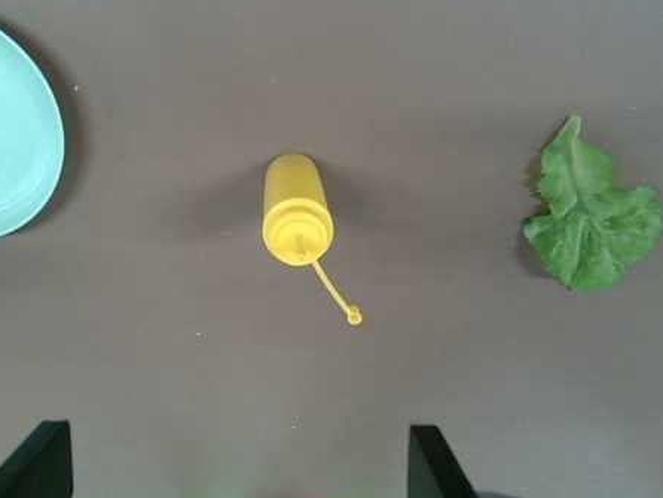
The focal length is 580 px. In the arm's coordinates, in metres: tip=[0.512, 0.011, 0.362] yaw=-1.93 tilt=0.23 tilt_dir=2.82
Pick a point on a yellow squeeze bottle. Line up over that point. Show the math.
Yellow squeeze bottle: at (298, 219)
Spot straight below the gripper: (261, 155)
Error right in the image ≈ 0.025 m
Error up in the image ≈ -0.010 m
Image right, in the arm's axes = (cos(yaw), sin(yaw)) = (cos(-1.93), sin(-1.93)) = (-0.352, -0.936)
Image up, in the arm's axes = (-sin(yaw), cos(yaw)) = (0.936, -0.352)
Move = error right × image right + error up × image up = 0.025 × (-0.352, -0.936) + (-0.010) × (0.936, -0.352) = (-0.018, -0.020) m
Target = tip + move = (0.512, 0.011) + (-0.018, -0.020) = (0.494, -0.009) m
Distance to move = √((-0.018)² + (-0.020)²) = 0.027 m
Already lined up (within 0.02 m)? 0.027 ≥ 0.02, so no
